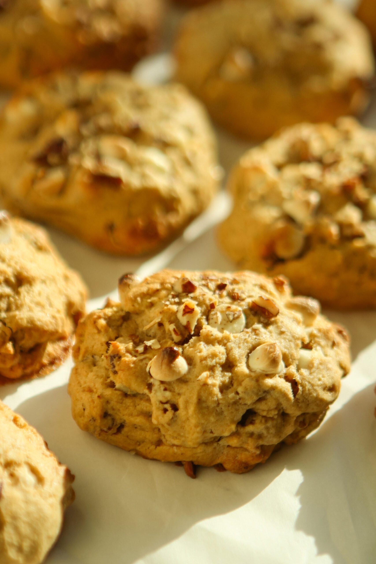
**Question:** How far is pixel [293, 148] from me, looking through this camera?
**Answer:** Approx. 237mm.

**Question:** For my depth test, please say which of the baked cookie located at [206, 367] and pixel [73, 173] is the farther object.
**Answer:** Pixel [73, 173].

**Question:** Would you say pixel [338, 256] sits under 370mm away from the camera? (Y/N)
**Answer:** Y.

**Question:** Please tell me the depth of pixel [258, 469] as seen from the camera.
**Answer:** Approx. 186mm.

